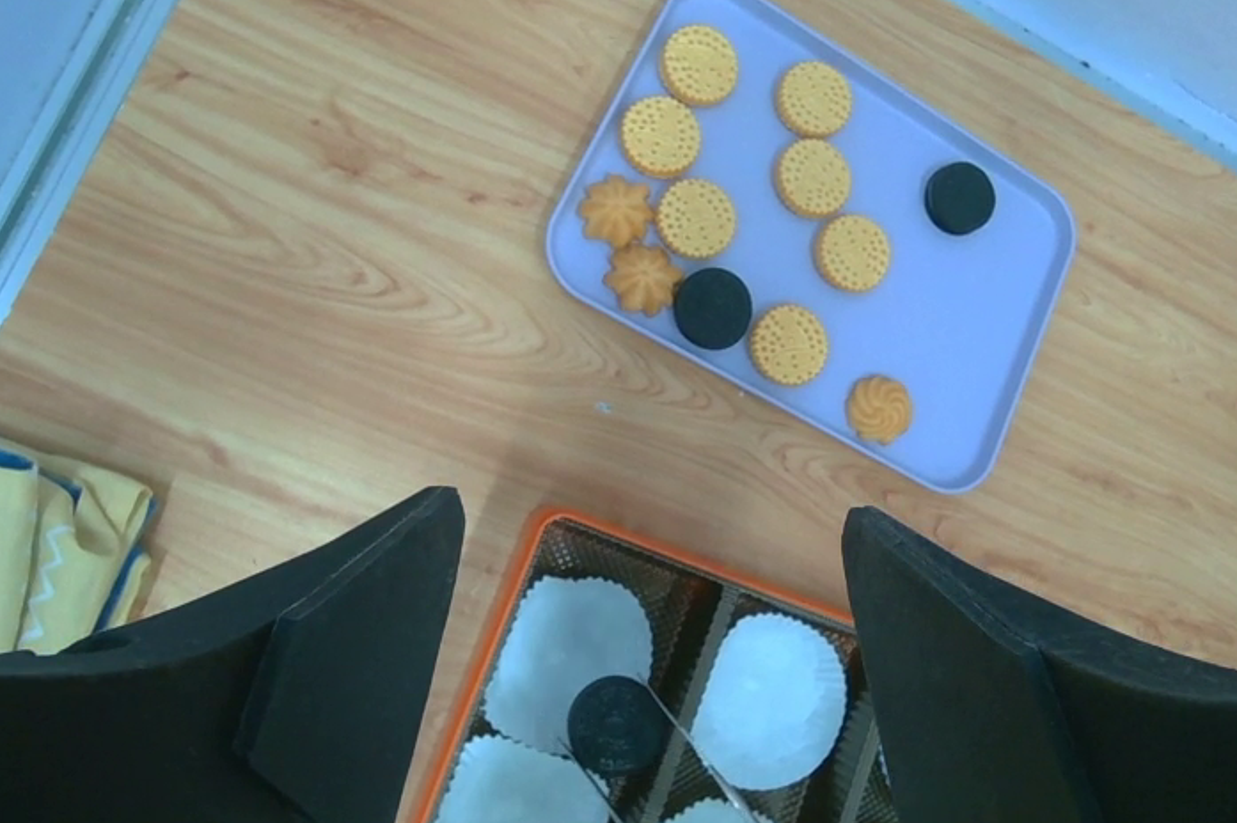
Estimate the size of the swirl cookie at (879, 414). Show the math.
Real span ≈ 4.0 cm
Edges: (879, 376), (879, 442)
Apparent span = 442 - 376 = 66 px
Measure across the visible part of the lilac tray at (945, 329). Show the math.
Real span ≈ 31.0 cm
Edges: (607, 113), (1036, 346)
Apparent span = √((1036 - 607)² + (346 - 113)²) = 488 px
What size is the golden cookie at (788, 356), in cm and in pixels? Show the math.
Real span ≈ 4.6 cm
Edges: (788, 305), (788, 384)
Apparent span = 384 - 305 = 79 px
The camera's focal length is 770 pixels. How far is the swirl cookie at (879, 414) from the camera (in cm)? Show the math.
Distance from the camera = focal length × real span / apparent span = 770 × 4.0 / 66 = 46.7 cm
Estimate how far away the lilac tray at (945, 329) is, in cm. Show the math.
Distance from the camera = focal length × real span / apparent span = 770 × 31.0 / 488 = 48.9 cm
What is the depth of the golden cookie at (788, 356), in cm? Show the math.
Distance from the camera = focal length × real span / apparent span = 770 × 4.6 / 79 = 44.8 cm
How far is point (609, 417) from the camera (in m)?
0.43
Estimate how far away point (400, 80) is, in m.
0.42
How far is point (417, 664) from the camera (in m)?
0.12
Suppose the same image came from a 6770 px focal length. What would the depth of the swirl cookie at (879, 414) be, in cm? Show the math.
Distance from the camera = focal length × real span / apparent span = 6770 × 4.0 / 66 = 410.3 cm
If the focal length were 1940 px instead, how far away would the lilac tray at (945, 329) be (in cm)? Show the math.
Distance from the camera = focal length × real span / apparent span = 1940 × 31.0 / 488 = 123.2 cm
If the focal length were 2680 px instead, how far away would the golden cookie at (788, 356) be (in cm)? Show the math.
Distance from the camera = focal length × real span / apparent span = 2680 × 4.6 / 79 = 156.1 cm
